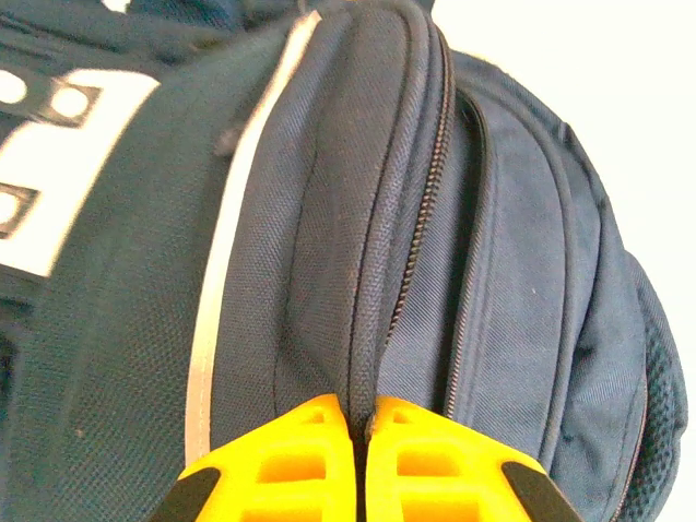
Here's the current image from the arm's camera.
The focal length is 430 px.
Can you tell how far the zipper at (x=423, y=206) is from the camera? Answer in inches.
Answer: 3.6
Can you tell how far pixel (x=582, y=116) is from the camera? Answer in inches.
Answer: 9.2
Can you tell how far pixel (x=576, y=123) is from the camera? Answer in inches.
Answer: 9.2
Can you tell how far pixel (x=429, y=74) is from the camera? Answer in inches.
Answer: 3.7
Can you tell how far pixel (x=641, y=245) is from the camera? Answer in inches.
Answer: 9.0
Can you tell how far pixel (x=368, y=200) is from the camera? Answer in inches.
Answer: 3.4
